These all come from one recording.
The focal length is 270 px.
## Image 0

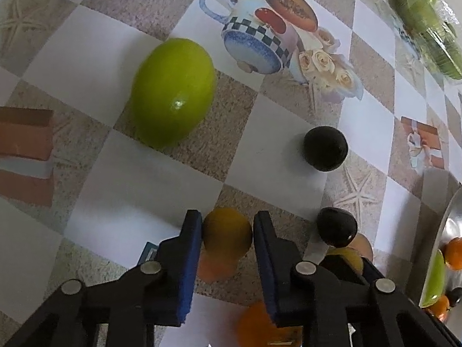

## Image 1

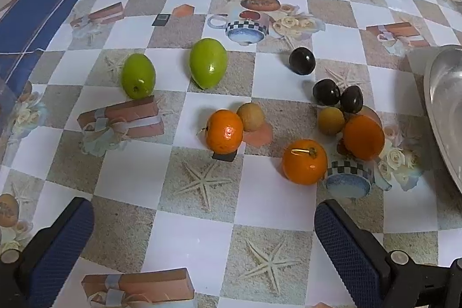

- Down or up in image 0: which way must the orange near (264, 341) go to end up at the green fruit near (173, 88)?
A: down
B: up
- B
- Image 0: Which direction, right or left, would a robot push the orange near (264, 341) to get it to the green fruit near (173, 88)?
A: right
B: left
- B
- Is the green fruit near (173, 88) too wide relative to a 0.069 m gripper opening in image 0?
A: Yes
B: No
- B
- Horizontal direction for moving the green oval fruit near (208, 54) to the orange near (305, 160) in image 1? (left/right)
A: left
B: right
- B
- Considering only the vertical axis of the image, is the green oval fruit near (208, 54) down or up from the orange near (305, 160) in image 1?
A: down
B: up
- B
